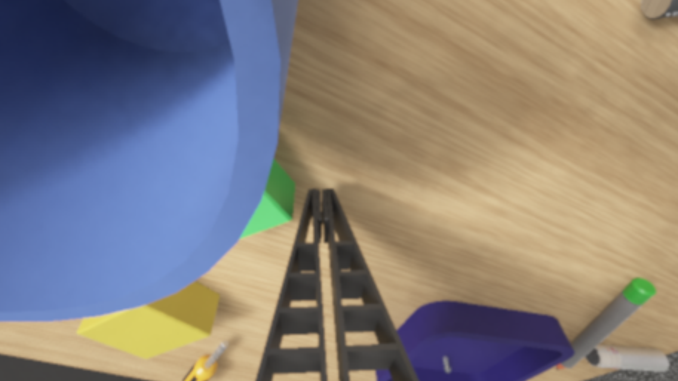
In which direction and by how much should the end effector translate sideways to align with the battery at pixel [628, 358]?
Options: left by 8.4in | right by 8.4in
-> right by 8.4in
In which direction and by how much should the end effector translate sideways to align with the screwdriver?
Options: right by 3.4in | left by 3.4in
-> left by 3.4in
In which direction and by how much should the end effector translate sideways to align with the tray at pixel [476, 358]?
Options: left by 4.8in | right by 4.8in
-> right by 4.8in
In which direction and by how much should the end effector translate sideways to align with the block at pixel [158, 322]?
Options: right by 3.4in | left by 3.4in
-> left by 3.4in
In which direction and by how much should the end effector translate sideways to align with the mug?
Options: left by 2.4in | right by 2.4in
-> left by 2.4in
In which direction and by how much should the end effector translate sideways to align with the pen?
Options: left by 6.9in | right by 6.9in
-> right by 6.9in
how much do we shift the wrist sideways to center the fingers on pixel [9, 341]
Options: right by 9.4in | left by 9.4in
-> left by 9.4in
